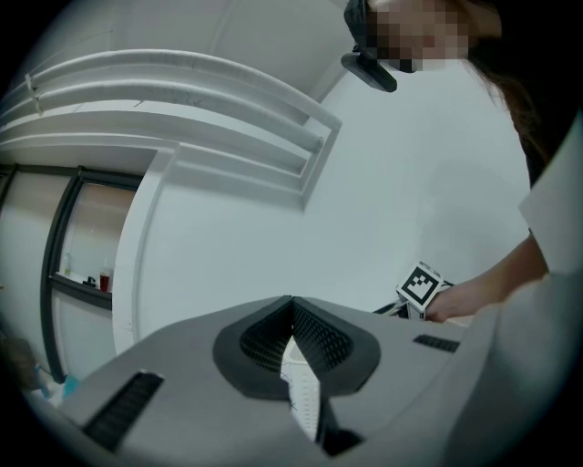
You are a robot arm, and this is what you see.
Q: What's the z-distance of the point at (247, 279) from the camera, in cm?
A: The camera is 68.9 centimeters from the point at (247, 279).
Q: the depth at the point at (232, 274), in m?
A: 0.660 meters, roughly.
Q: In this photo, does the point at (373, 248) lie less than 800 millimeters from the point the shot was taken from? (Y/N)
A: Y
